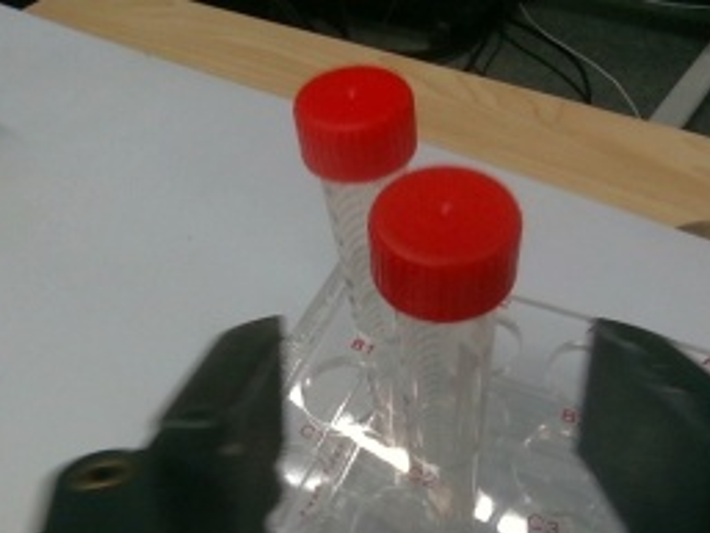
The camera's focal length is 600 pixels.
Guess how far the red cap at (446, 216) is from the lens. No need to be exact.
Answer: 8 cm
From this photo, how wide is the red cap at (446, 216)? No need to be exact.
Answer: 2 cm
